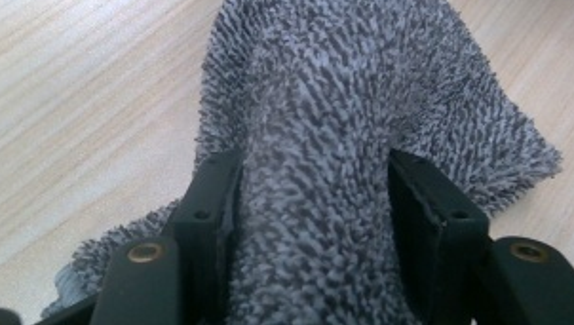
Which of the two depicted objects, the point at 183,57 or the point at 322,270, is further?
the point at 183,57

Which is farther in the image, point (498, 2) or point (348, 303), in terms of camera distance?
point (498, 2)

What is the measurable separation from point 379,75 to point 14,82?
11.2 cm

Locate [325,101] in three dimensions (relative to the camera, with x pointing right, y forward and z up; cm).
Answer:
(0.8, 8.6, 1.3)

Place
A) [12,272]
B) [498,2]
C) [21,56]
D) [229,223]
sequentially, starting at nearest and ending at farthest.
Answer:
[229,223], [12,272], [21,56], [498,2]

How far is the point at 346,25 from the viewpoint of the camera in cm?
9.8

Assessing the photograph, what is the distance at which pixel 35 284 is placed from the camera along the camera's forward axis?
0.107 metres

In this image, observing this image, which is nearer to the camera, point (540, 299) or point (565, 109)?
point (540, 299)

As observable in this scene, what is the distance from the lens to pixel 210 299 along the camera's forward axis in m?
0.072

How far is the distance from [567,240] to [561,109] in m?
0.046

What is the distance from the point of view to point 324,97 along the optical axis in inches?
3.41

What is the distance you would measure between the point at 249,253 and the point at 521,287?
0.042 meters

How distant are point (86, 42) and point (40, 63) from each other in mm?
16

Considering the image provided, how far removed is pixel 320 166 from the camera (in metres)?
0.079

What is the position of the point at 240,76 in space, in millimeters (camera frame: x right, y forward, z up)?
(-12, 108, 22)

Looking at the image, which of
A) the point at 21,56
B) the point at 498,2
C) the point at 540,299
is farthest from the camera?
the point at 498,2

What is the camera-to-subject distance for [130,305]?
57 mm

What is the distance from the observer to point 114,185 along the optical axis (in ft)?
0.388

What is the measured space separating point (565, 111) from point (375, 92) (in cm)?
8.8

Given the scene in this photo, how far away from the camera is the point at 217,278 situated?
7.2 cm

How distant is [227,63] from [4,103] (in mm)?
73

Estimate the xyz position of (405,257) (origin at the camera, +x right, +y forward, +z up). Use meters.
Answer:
(0.023, 0.082, -0.019)

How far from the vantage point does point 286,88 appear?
8.9cm
